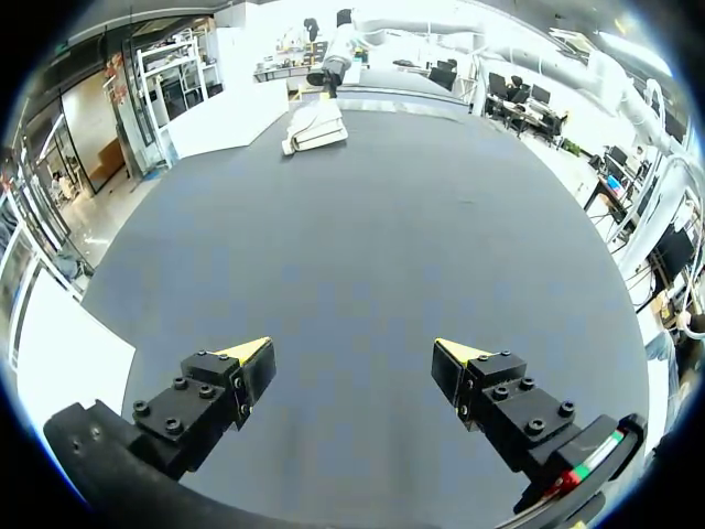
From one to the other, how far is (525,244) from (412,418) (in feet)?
1.148

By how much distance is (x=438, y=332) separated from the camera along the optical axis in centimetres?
24.9

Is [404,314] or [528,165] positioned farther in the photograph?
[528,165]

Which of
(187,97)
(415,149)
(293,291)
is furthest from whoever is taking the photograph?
(187,97)

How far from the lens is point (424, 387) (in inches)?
8.30

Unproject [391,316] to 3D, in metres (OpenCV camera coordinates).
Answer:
(0.046, 0.063, 0.263)

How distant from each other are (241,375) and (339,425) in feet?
0.535

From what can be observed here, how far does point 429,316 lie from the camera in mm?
262

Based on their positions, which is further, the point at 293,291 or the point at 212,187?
the point at 212,187

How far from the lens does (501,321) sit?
0.828ft

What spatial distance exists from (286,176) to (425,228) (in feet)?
0.980

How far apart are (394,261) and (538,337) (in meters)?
0.237

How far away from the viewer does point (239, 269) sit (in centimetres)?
30.5

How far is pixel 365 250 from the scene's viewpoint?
324 millimetres

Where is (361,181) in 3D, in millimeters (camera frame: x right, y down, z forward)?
(19, -158, 435)

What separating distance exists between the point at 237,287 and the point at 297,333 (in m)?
0.110

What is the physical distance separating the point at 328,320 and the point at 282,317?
0.055 metres

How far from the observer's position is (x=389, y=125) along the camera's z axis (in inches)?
25.86

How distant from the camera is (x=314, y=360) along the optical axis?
23.1 cm

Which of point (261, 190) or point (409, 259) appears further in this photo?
point (261, 190)

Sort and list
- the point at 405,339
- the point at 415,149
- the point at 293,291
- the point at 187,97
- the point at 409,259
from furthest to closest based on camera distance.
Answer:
the point at 187,97 > the point at 415,149 > the point at 409,259 > the point at 293,291 > the point at 405,339

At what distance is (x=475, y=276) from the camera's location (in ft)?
0.972

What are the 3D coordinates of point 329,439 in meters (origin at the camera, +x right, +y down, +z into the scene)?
(-0.022, 0.172, 0.179)
